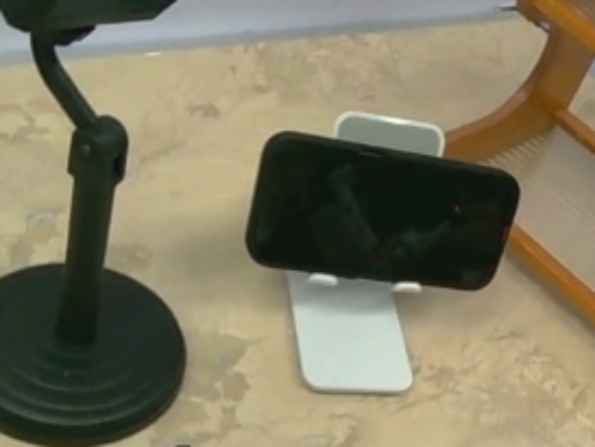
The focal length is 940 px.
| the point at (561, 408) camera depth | 56 cm |
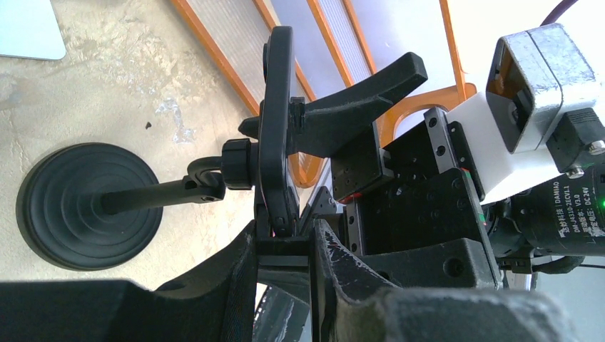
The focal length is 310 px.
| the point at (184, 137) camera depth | 37 cm |
